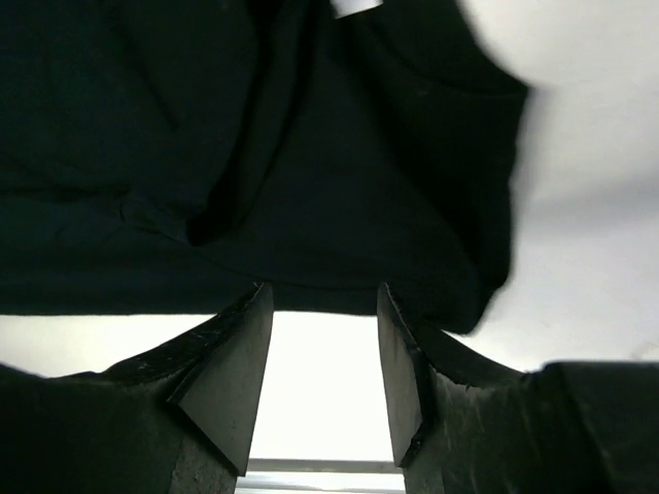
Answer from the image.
- depth to the t-shirt at (258, 154) (m): 0.230
- pixel (102, 354) depth (m): 0.346
- depth excess of pixel (76, 166) over pixel (193, 57) (m): 0.055
- depth to pixel (623, 237) (m): 0.189
- est. distance the t-shirt at (258, 154) to pixel (394, 84) (m): 0.084
- pixel (317, 253) minus pixel (394, 84) depth (m): 0.042
